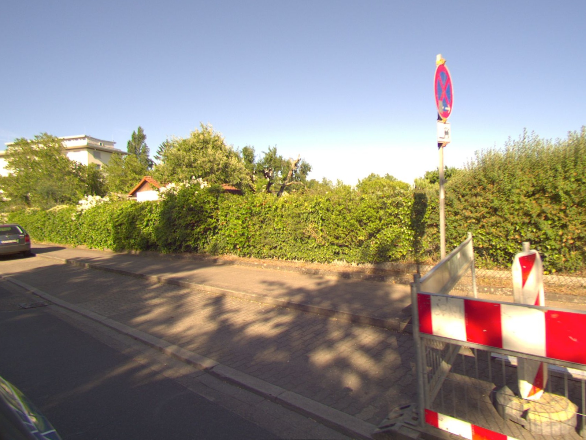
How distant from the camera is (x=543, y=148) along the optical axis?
17.7 feet

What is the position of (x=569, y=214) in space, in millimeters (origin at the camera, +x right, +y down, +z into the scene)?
(3852, -75, 4938)

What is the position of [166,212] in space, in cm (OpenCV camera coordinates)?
(-405, -22, 1189)

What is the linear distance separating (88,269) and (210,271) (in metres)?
5.02

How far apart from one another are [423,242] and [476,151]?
1.76 metres

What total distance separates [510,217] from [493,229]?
31 centimetres

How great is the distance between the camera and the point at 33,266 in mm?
13600

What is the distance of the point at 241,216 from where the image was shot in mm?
9832

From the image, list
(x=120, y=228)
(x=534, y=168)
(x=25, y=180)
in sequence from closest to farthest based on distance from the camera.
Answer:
(x=534, y=168), (x=120, y=228), (x=25, y=180)

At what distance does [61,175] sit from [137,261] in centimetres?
5301

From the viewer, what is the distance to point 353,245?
24.8 feet

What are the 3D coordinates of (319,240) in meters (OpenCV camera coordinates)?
(0.59, 0.45, 8.12)

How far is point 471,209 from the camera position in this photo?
5889mm

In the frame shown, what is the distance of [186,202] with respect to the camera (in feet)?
35.8

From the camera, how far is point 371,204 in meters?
6.93

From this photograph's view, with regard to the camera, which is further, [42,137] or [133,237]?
[42,137]

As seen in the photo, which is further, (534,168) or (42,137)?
(42,137)

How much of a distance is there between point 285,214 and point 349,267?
84.6 inches

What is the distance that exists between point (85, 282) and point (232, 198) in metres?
4.25

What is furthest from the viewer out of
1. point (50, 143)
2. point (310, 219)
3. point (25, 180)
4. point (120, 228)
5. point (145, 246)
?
point (50, 143)

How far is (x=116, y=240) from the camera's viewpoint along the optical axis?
14874 millimetres

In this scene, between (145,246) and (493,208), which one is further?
(145,246)

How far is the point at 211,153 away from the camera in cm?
1414
